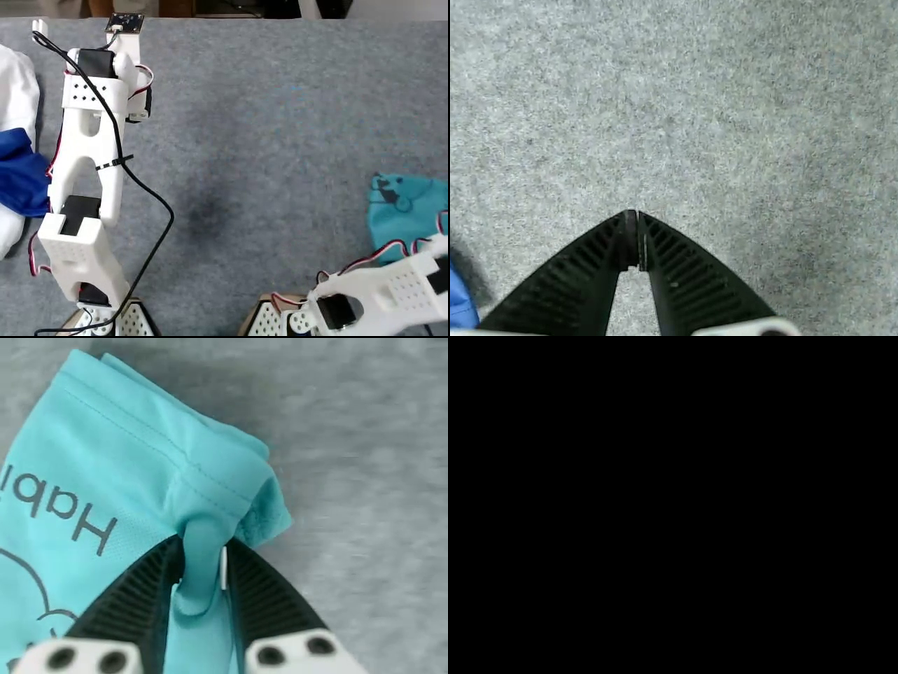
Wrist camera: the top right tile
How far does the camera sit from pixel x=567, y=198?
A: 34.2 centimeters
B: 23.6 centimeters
B

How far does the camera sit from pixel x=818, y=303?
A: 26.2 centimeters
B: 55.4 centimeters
A

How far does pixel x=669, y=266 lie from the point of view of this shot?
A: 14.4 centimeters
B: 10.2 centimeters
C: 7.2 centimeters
B

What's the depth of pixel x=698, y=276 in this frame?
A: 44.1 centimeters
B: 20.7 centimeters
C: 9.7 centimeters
C

